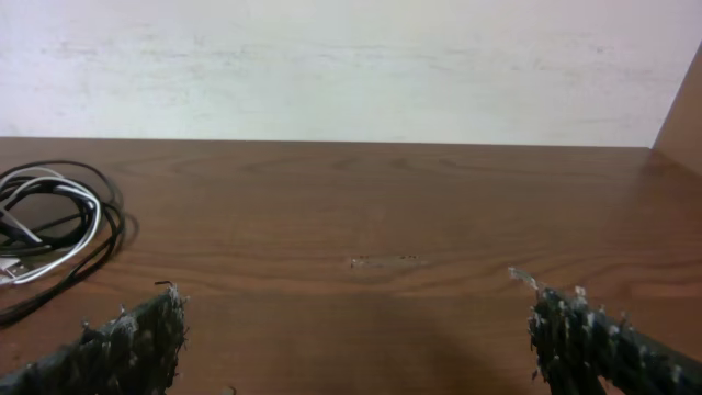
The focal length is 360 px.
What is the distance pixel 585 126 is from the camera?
613 millimetres

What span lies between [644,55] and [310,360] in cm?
66.6

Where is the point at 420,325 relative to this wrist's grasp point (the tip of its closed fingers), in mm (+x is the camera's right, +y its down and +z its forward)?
(61, 73, 201)

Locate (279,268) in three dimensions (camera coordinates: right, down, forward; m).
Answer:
(-0.067, 0.071, 0.349)

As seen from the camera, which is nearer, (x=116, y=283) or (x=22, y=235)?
(x=116, y=283)

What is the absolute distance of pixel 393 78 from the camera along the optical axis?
0.567 meters

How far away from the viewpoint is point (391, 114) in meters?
0.598

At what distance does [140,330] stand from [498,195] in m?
0.471

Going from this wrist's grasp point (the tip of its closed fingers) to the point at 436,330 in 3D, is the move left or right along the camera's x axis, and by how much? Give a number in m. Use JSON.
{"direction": "right", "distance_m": 0.073}

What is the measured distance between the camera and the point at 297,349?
0.899ft

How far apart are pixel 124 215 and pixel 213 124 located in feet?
0.780

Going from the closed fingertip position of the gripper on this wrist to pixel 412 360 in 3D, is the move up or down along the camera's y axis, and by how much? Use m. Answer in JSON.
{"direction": "down", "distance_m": 0.090}

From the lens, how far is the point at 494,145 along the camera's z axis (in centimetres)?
62.7

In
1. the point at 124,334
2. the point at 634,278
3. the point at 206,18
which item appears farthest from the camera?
the point at 206,18

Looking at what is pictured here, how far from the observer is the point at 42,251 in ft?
1.162

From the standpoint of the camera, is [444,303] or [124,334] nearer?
[124,334]

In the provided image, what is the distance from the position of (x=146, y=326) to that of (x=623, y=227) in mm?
509

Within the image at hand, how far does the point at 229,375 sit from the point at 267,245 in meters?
0.147

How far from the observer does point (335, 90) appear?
0.576 m

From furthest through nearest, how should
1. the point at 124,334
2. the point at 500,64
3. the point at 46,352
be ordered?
the point at 500,64 > the point at 46,352 > the point at 124,334

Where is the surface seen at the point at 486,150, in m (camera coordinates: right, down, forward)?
(0.238, -0.077, 0.608)

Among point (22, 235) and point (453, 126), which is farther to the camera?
point (453, 126)

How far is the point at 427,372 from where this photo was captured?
0.261 metres

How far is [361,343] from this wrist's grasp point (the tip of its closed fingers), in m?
0.203

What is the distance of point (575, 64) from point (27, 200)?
0.798 m

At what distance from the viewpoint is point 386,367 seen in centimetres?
26.4

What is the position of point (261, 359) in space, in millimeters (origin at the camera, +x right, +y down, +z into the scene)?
(-65, 123, 266)
